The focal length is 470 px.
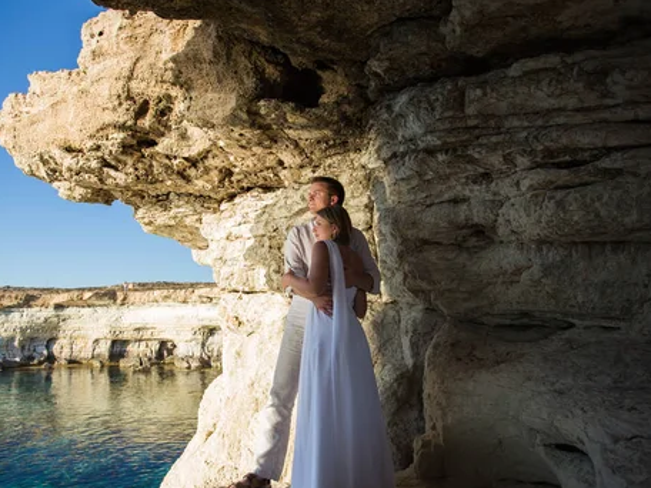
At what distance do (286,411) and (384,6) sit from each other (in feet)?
9.34

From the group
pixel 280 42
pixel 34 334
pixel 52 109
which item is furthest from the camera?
pixel 34 334

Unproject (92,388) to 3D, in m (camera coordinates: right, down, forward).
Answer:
(-12.87, 7.99, 24.82)

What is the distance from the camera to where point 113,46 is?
5.35 meters

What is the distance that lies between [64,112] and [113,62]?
3.81 ft

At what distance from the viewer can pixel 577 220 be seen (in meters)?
3.07

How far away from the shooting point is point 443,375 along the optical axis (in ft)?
11.4

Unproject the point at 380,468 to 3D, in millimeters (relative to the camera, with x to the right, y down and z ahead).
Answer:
(320, 1323, 2728)

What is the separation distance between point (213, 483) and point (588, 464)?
477 centimetres

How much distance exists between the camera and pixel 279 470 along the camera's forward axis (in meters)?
3.14

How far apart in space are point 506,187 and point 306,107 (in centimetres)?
199

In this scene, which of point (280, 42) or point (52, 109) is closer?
point (280, 42)

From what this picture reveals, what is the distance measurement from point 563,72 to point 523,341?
1.87 metres

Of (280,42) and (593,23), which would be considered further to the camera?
(280,42)

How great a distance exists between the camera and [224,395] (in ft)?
21.8

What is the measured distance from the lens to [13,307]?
3266 cm

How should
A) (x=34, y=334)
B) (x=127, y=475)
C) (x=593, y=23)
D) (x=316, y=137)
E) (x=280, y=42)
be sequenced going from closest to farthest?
(x=593, y=23) < (x=280, y=42) < (x=316, y=137) < (x=127, y=475) < (x=34, y=334)

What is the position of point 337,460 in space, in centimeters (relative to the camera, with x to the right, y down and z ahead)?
(7, 123, 263)

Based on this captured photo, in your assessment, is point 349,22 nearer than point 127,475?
Yes

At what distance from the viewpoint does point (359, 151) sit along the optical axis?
4959 mm

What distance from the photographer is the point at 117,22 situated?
547 centimetres

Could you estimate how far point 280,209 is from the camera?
19.6 feet

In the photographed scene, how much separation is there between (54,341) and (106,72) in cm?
3528
